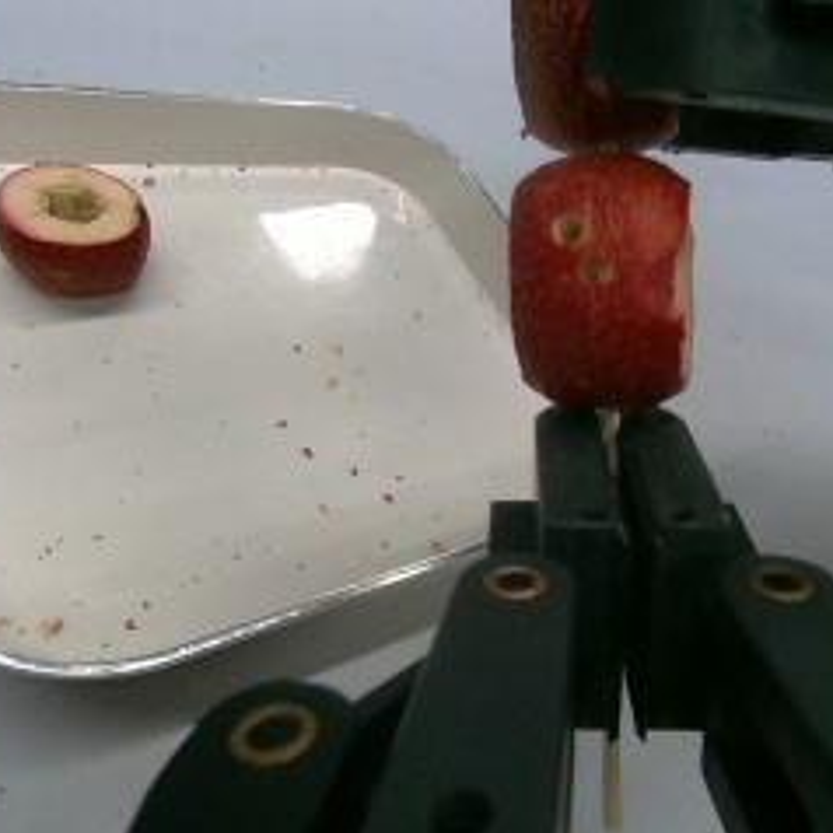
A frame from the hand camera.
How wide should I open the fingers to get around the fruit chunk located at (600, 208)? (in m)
0.020 meters
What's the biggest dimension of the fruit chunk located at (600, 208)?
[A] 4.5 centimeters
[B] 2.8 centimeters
[B]
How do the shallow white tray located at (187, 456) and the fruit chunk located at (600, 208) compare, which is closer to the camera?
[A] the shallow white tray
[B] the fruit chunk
[B]
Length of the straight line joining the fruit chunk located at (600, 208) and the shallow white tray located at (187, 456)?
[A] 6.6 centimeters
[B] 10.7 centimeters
[B]
